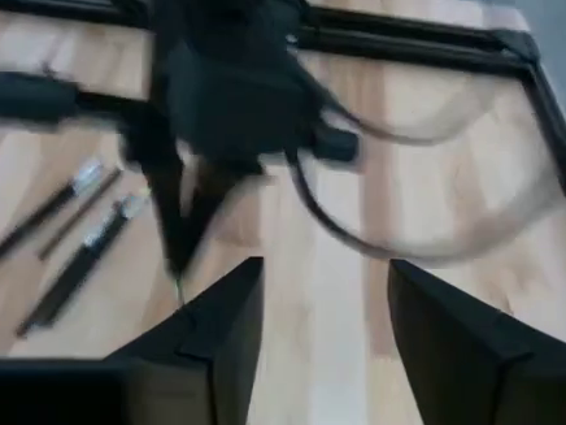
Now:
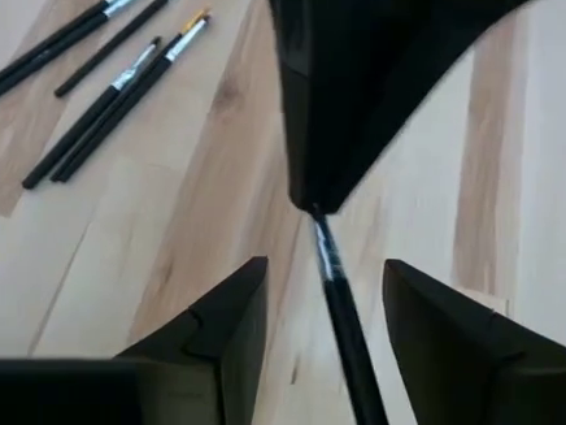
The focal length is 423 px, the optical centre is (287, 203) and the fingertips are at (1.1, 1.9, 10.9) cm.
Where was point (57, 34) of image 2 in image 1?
[37, 211]
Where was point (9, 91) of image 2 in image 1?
[0, 262]
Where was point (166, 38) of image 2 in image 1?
[122, 200]
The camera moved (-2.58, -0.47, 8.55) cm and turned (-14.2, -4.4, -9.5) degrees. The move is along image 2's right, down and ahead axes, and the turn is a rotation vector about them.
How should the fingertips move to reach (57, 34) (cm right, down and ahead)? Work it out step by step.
Same point in image 1: (37, 211)
Lens distortion: small, but the parallax is too slight for a reliable depth
Depth by eye ≈ 27.9 cm
Right of the camera = (x - centre x) · depth / focal length = (57 - 287) · 27.9 / 423 = -15.2 cm
Down from the camera = (y - centre y) · depth / focal length = (34 - 203) · 27.9 / 423 = -11.1 cm
From the fingertips = (right, down, depth) - fingertips = (-15.2, -11.1, 27.9) - (1.1, 1.9, 10.9) = (-16.3, -13.0, 17.0) cm
Between the fingers? no
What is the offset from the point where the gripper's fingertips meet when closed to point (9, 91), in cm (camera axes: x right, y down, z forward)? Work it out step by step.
Same point in image 1: (0, 262)
Lens distortion: small
With the camera's turn undone = (0, 262) rotated by (14.2, 4.4, 9.5) degrees = (46, 113)
Disparity in x = 46 - 9 = 37 px
Pixels from centre = 46 - 287 = -241 px
Depth = (focal length · move right - pixels from centre · move ahead) / disparity = (423 · (-2.58) - (-241) · 8.55) / 37 = (-1091.34 - (-2060.55)) / 37 = 969.21 / 37 = 26.2 cm
Right of the camera ≈ -17.4 cm
Down from the camera ≈ -7.0 cm
From the fingertips = (right, down, depth) - fingertips = (-17.4, -7.0, 26.2) - (1.1, 1.9, 10.9) = (-18.5, -8.9, 15.3) cm
Between the fingers? no
